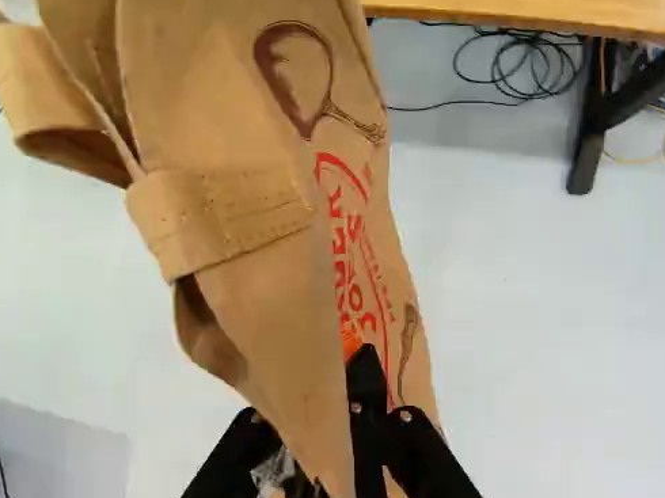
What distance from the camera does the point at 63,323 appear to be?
50.36 inches

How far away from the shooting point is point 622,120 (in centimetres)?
94.2

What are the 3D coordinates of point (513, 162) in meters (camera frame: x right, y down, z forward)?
(0.610, -0.290, 1.120)

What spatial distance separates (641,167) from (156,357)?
1.82m

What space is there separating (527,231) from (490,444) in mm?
720

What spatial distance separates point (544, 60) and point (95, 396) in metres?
2.06

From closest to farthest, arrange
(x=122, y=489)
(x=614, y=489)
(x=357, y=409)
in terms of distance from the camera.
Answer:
(x=357, y=409), (x=614, y=489), (x=122, y=489)

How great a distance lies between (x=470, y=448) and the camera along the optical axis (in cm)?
102.4

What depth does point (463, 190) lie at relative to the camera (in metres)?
1.13

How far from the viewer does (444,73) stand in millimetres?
1194

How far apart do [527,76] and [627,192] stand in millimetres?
506

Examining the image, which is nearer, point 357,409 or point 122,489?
point 357,409

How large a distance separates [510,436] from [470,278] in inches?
21.08

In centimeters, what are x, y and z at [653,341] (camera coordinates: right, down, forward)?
(102.1, 29.3, 98.6)

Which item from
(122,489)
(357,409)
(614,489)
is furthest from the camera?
(122,489)

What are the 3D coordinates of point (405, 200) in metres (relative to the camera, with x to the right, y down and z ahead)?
(0.253, -0.168, 1.159)

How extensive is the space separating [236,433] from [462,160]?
1.20 metres

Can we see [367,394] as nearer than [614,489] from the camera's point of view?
Yes

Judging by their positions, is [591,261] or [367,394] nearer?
[367,394]

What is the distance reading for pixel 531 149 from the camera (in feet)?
3.66

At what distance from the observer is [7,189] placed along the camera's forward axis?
138.9cm

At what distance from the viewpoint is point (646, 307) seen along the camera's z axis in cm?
100.2

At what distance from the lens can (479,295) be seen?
108.2 centimetres
